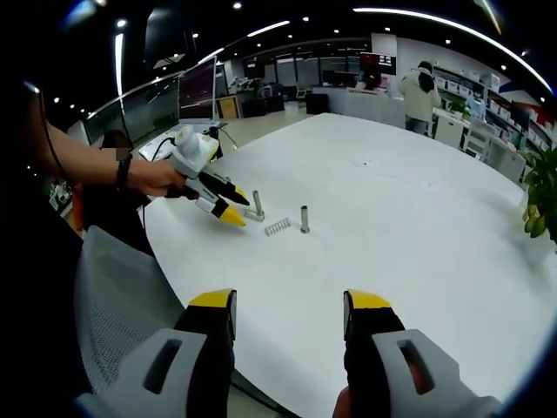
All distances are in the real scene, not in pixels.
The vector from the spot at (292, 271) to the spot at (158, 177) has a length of 28 cm.
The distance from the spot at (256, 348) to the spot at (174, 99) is 627 cm.
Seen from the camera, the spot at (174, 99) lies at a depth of 405 cm.
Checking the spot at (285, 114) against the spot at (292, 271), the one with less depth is the spot at (292, 271).
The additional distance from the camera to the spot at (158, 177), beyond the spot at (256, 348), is 6 cm.
